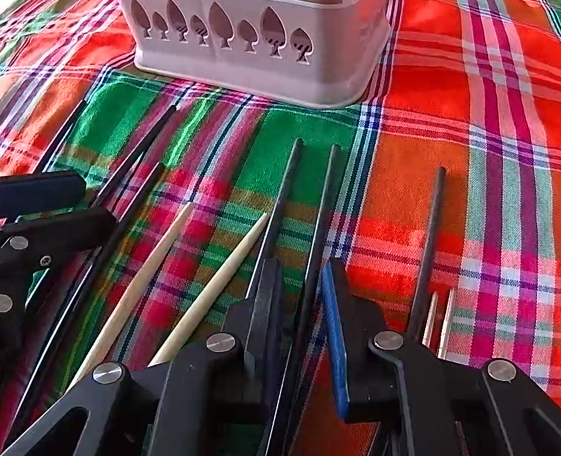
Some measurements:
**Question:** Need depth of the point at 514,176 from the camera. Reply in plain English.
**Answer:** Close to 5.4 in.

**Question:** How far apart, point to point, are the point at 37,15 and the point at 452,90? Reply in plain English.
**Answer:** Estimated: 15.4 in.

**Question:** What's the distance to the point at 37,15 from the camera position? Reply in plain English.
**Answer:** Approximately 10.8 in.

